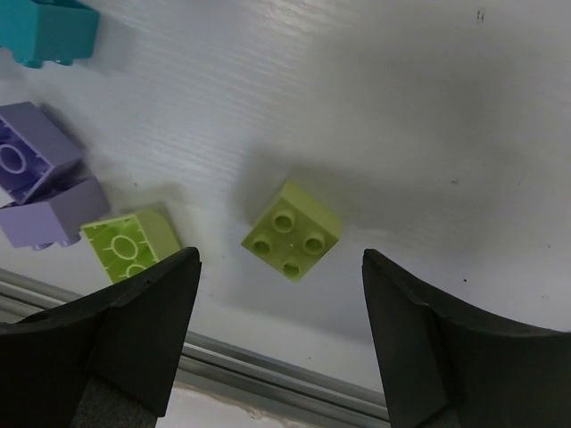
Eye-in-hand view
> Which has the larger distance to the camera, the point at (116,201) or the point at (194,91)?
The point at (116,201).
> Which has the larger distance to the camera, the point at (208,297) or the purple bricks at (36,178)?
The point at (208,297).
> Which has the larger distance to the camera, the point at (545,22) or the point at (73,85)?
The point at (73,85).
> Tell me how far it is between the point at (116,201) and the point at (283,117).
3.8 inches.
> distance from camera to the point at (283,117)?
5.7 inches.
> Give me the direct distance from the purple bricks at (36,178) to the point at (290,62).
4.9 inches.
